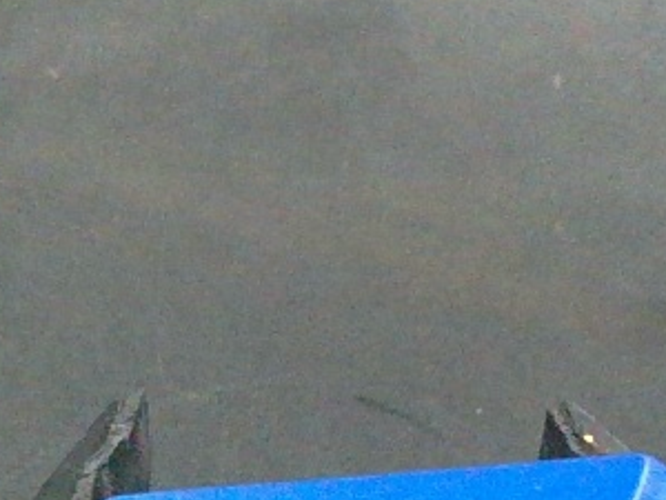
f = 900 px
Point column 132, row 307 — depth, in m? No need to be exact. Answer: Point column 132, row 307 sits about 0.37 m away.
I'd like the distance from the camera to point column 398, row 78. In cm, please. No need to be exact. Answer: It's about 50 cm away.
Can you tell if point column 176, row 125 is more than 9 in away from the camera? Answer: yes
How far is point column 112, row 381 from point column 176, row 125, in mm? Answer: Straight line: 172 mm.
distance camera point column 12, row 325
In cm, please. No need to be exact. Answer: Around 36 cm.
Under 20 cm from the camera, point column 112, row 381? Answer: no
